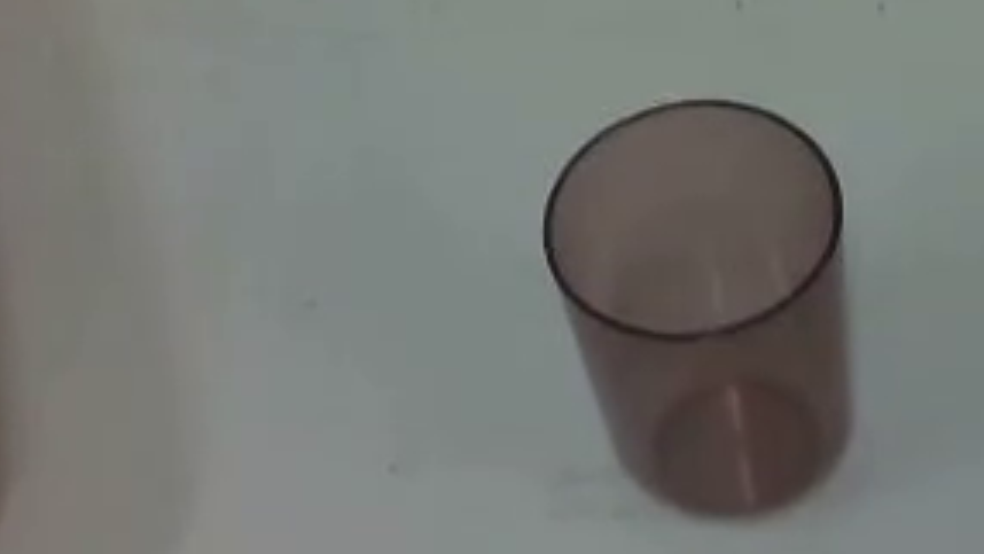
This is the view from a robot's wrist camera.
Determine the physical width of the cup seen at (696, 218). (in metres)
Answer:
0.063 metres
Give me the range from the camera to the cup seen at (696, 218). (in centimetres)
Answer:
52.8 centimetres
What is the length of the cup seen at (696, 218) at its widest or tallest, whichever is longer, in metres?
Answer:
0.108 metres
